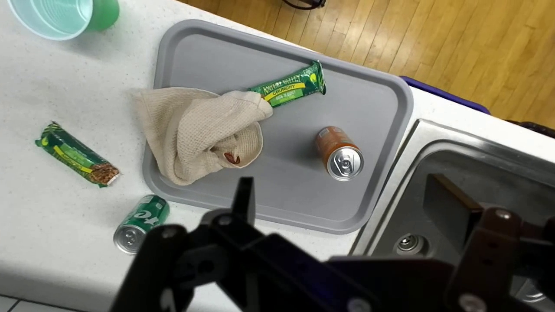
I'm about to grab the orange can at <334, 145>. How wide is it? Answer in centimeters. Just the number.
5.2

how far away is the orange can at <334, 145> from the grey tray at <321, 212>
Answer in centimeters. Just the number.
18.6

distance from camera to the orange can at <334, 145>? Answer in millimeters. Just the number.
458

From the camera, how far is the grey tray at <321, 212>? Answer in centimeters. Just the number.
59.7

